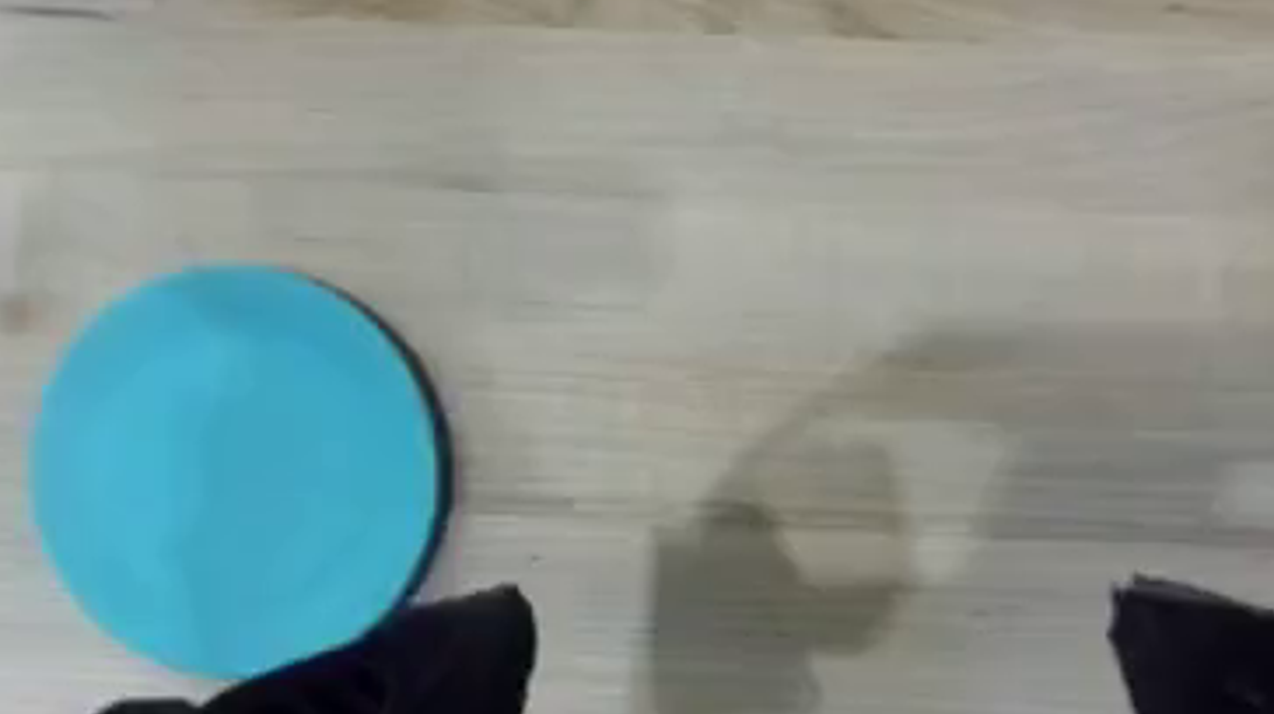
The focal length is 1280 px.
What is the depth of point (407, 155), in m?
0.359
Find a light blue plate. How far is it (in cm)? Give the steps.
Location: (243, 446)
Edges: (44, 534), (429, 396)
Span in pixels = √((429 − 44)² + (534 − 396)²) = 409 px
Actual span ≈ 11.7 cm
Distance = focal length × actual span ÷ span in pixels = 1280 × 11.7 ÷ 409 = 36.6 cm
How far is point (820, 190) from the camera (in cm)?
35.6
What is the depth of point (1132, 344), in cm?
35.6
